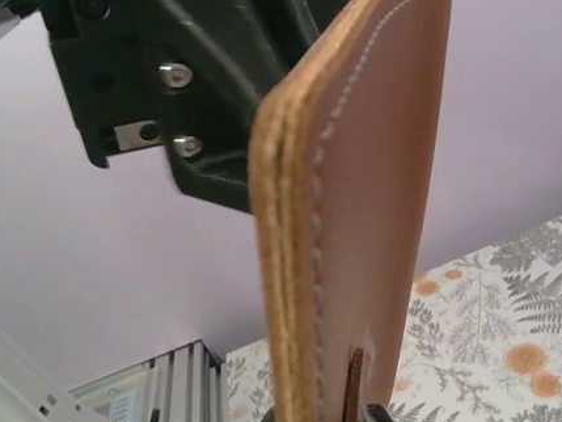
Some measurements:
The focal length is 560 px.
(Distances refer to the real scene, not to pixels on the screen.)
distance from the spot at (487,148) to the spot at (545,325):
25 cm
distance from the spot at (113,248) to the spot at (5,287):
15 cm
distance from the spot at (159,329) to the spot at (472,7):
57 cm
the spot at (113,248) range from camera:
72 cm
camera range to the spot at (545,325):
58 cm
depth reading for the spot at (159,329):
78 cm
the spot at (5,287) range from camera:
73 cm
